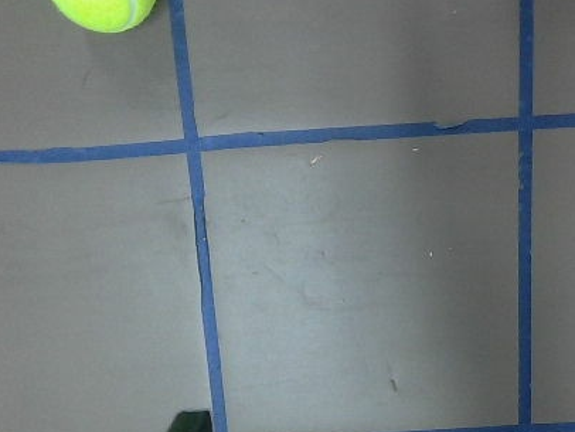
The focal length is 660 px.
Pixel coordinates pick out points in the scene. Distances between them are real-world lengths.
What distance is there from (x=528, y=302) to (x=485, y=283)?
0.121 feet

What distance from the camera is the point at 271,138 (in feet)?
1.590

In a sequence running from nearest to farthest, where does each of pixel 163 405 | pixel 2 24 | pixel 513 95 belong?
pixel 513 95
pixel 2 24
pixel 163 405

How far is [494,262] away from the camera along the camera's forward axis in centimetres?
48.1

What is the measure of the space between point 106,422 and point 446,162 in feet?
1.092

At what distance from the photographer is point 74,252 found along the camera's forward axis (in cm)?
51.4

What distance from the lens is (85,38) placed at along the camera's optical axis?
0.488 metres

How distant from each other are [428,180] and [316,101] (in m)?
0.098

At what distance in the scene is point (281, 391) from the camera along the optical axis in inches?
20.27

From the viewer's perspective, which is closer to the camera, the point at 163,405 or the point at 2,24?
the point at 2,24

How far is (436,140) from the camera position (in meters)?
0.472

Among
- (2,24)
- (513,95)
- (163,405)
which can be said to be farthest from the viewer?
(163,405)

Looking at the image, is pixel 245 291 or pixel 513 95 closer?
pixel 513 95

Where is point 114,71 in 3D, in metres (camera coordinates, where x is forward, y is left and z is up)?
(0.490, 0.120, 0.101)

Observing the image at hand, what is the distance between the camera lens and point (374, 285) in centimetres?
49.4

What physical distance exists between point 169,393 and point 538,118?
0.348 m

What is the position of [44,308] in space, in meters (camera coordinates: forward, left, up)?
(0.523, 0.183, -0.070)

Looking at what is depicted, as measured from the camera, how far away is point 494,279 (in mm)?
483

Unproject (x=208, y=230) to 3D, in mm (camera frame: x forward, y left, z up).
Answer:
(500, 57, -11)

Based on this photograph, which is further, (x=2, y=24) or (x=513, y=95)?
(x=2, y=24)

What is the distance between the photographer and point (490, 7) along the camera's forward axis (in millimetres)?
454

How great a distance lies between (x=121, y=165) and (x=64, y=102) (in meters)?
0.057

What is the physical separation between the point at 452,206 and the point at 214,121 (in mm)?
182
